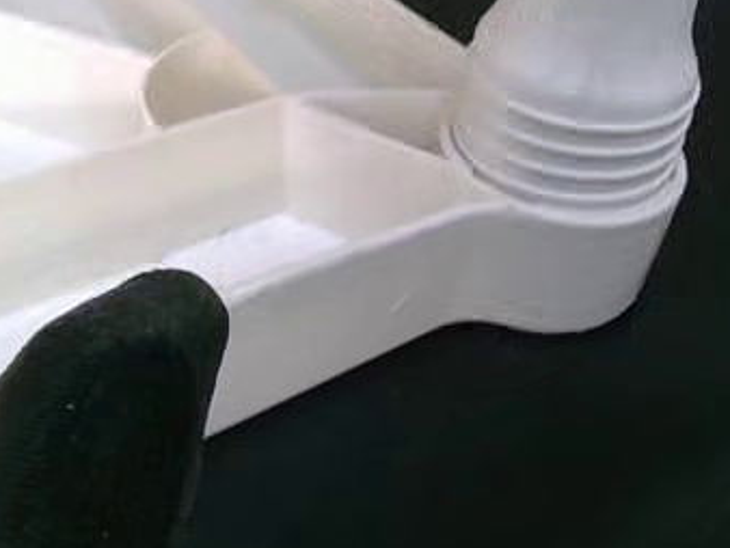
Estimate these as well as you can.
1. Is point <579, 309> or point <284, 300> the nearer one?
Point <284, 300> is nearer.
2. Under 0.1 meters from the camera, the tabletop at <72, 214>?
no
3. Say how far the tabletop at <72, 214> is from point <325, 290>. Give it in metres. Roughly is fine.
Somewhere around 0.05 meters.
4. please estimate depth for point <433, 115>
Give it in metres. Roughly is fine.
Point <433, 115> sits about 0.21 meters away.
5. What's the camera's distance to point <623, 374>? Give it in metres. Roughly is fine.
That's 0.19 meters.
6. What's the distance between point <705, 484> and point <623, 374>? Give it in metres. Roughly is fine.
Just about 0.03 meters.
